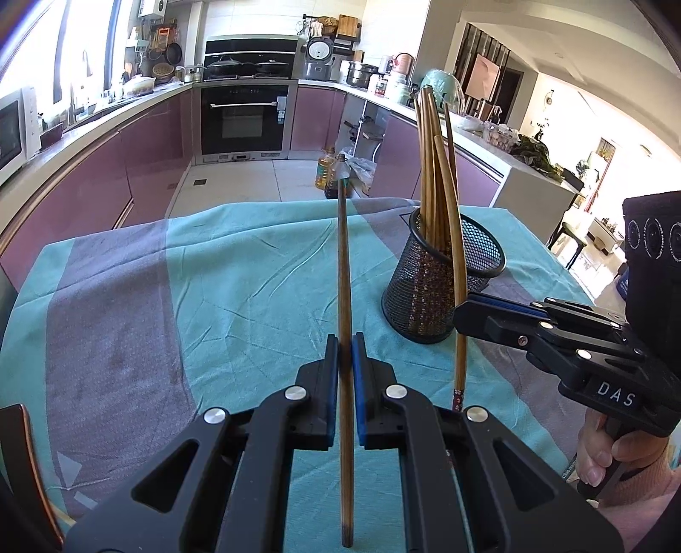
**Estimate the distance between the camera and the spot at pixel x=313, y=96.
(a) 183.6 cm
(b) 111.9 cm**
a

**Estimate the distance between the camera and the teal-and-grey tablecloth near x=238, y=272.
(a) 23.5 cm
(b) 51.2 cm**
a

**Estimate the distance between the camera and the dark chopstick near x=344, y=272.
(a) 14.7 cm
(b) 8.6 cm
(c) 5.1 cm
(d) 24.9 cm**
a

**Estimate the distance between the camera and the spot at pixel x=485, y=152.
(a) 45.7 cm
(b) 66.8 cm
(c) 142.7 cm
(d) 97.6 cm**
b

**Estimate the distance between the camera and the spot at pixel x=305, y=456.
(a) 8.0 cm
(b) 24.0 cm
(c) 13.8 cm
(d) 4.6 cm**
c

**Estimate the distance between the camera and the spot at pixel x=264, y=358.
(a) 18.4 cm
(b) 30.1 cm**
a

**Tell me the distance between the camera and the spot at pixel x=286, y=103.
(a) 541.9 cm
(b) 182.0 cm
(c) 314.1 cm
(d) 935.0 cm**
b

